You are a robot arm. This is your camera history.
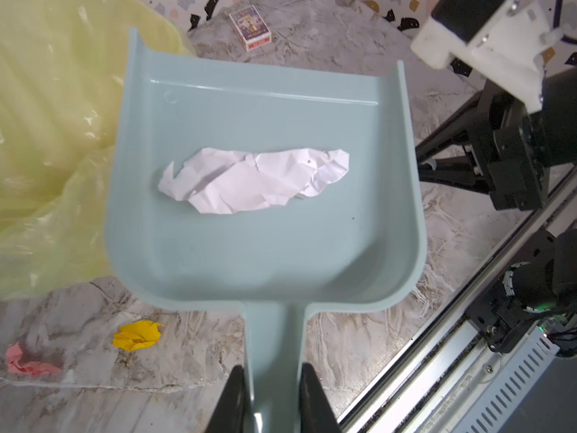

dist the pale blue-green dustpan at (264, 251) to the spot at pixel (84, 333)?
Approx. 409 mm

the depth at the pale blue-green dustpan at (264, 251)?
Approx. 117 mm

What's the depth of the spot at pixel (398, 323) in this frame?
Approx. 393 mm

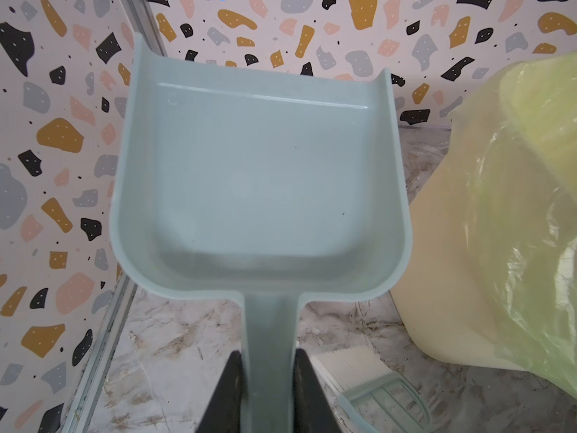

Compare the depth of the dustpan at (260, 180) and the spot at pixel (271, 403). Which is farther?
The dustpan at (260, 180)

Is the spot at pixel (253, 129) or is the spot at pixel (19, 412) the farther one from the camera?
The spot at pixel (19, 412)

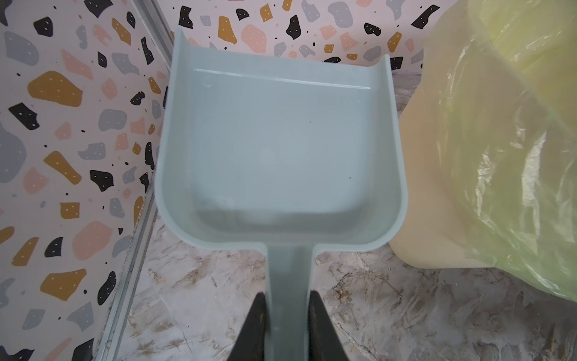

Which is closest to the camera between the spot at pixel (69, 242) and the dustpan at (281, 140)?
The dustpan at (281, 140)

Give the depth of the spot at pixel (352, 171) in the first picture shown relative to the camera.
Approx. 132 mm

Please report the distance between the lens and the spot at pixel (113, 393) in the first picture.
Approx. 333 mm

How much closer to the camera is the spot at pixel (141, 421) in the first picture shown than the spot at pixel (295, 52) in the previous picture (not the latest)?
143 mm

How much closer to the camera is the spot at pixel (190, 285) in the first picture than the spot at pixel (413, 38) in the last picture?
348 mm

